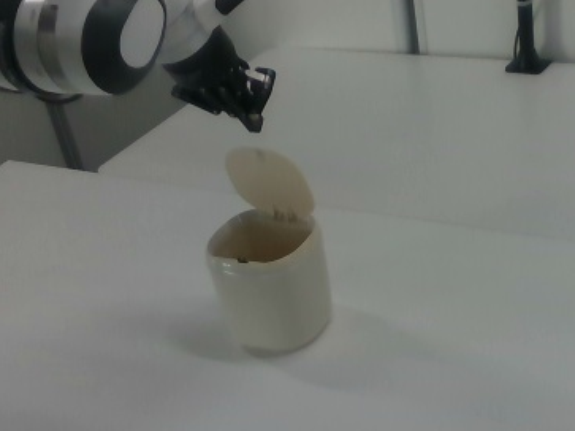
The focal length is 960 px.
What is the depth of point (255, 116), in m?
1.120
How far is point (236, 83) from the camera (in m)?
1.050
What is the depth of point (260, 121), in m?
1.129
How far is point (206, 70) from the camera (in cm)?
100.2
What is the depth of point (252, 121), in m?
1.126
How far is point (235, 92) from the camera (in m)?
1.067
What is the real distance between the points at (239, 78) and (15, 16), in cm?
25.4
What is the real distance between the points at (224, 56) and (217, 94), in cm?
7.6
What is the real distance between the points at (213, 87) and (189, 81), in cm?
5.7
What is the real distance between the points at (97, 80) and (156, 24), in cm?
7.6
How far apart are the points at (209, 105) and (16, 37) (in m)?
0.283
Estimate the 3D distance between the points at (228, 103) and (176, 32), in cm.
16.4
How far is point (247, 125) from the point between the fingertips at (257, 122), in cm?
1.7
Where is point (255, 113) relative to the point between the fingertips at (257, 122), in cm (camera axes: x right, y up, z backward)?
0.2, 0.6, 3.1
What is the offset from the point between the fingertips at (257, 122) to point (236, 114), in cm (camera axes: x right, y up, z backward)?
-1.9, 0.4, 3.3
